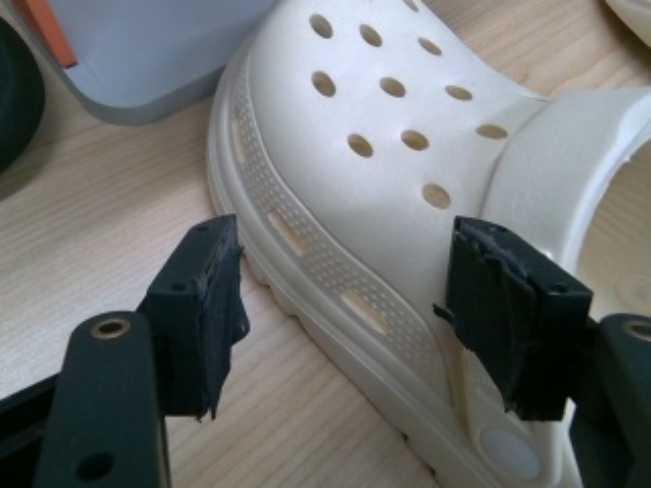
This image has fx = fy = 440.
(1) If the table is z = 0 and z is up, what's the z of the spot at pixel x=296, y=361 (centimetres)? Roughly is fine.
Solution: 0 cm
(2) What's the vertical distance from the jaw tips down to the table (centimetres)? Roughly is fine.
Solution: 7 cm
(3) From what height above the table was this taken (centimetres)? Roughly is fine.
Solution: 17 cm
